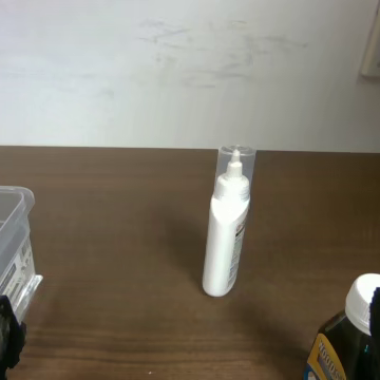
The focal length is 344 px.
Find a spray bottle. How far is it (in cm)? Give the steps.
Position in the image: (226, 224)
Edge pixels: (209, 218), (245, 223)
Span in pixels = √((245 - 209)² + (223 - 218)²) = 36 px
Actual span ≈ 3.1 cm
Distance = focal length · actual span / span in pixels = 344 · 3.1 / 36 = 29.6 cm
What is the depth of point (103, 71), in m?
0.557
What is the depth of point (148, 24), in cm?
52.6
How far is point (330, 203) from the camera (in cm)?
47.9
